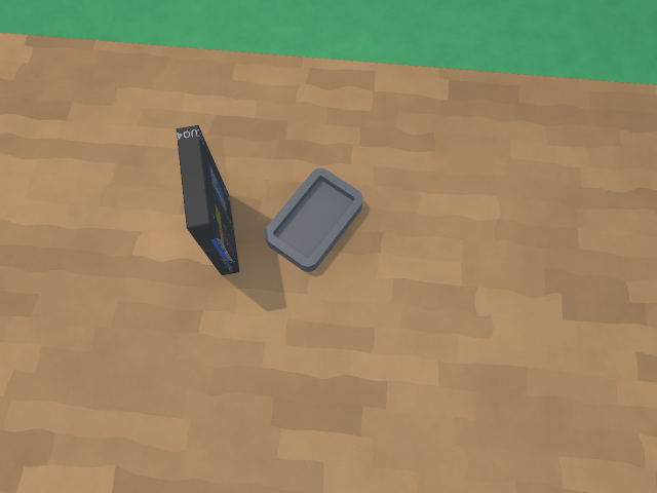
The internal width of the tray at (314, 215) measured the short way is 3.5 cm.
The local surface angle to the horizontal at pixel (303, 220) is 0 deg.
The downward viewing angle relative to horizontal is 70 deg.
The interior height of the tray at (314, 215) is 0.8 cm.
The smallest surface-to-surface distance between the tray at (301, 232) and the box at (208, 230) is 2.5 cm.
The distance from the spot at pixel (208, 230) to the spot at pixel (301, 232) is 10.5 cm.
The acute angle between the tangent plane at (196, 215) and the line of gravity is 90 deg.
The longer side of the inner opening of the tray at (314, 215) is 6.4 cm.
